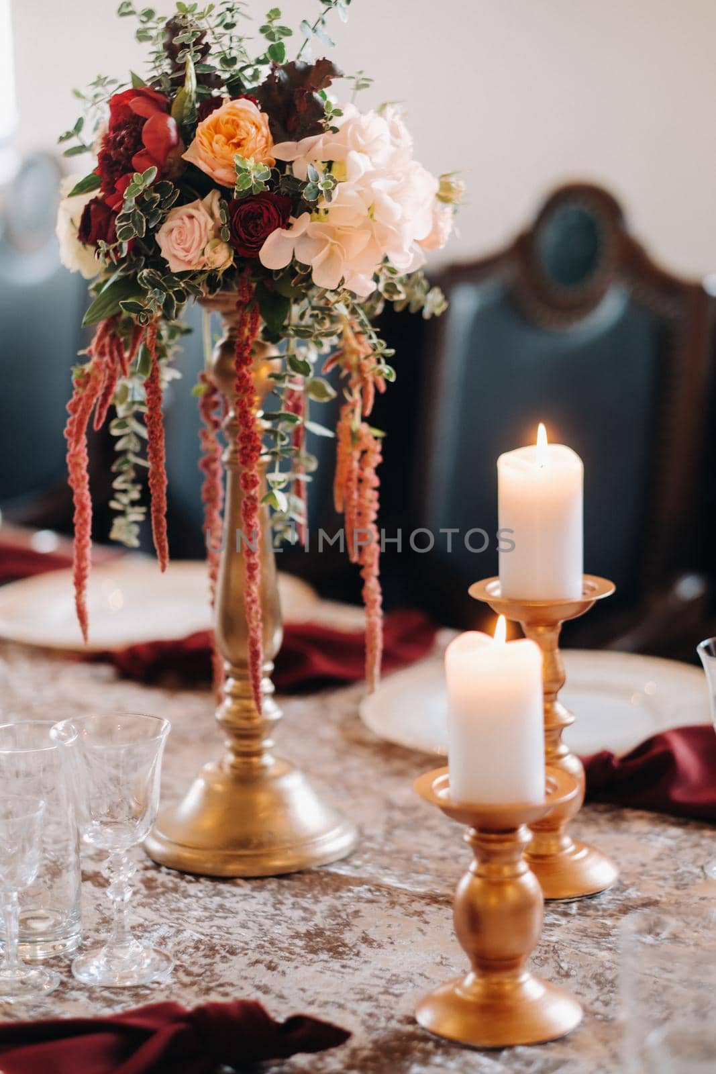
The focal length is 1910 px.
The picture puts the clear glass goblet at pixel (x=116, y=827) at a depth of 118cm.
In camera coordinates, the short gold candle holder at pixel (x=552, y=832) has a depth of 128cm.
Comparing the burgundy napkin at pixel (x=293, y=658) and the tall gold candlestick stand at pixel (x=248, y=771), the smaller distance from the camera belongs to the tall gold candlestick stand.
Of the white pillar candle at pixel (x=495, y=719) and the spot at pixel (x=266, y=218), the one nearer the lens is the white pillar candle at pixel (x=495, y=719).
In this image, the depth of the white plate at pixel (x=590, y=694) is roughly 163cm.
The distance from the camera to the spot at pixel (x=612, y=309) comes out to 211cm.
